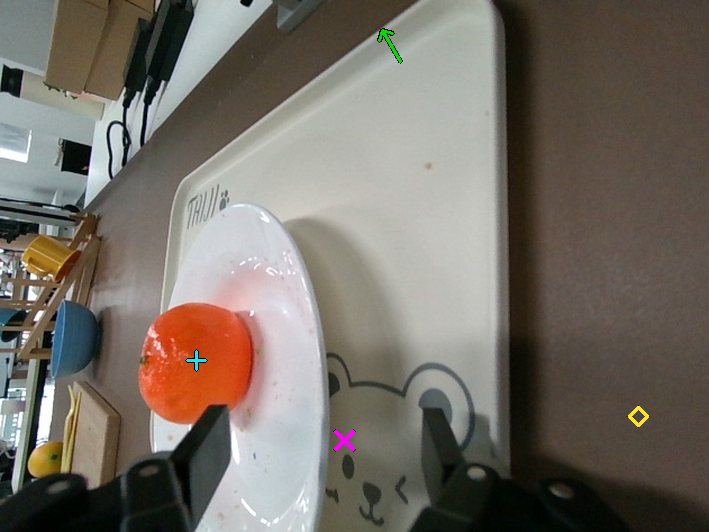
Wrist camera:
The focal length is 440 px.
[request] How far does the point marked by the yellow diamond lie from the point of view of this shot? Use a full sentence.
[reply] The camera sees the point marked by the yellow diamond at a depth of 115 mm.
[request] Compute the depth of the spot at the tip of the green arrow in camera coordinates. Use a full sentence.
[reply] The spot at the tip of the green arrow is at a depth of 203 mm.
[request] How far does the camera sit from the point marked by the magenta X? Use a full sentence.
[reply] Looking through the camera, the point marked by the magenta X is about 199 mm away.
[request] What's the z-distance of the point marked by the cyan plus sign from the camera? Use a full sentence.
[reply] The depth of the point marked by the cyan plus sign is 238 mm.
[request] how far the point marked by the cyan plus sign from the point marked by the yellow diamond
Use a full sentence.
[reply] The point marked by the cyan plus sign and the point marked by the yellow diamond sit about 205 mm from each other.
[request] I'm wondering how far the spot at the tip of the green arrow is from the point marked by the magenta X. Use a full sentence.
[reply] The Euclidean distance from the point marked by the magenta X to the spot at the tip of the green arrow measures 191 mm.
